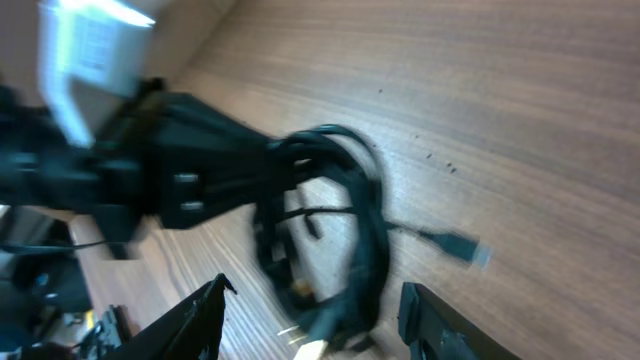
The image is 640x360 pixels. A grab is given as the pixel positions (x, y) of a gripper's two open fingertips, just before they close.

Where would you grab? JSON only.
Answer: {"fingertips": [[445, 213], [461, 291]]}

